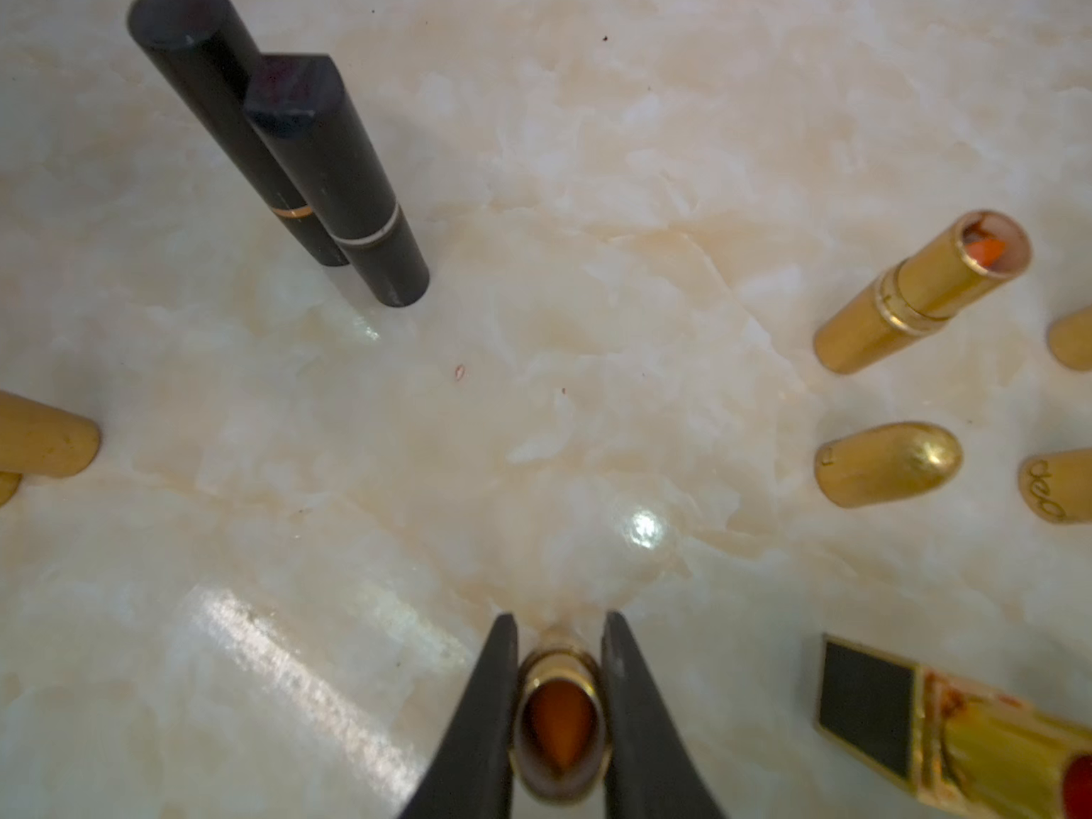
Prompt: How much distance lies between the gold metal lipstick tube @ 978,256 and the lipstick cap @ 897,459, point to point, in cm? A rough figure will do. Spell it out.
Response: Five centimetres.

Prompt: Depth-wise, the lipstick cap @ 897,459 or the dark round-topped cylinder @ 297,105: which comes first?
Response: The dark round-topped cylinder.

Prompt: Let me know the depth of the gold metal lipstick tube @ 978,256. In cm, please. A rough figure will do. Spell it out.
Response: Eleven centimetres.

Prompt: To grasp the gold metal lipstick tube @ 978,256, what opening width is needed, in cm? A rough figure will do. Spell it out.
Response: Two centimetres.

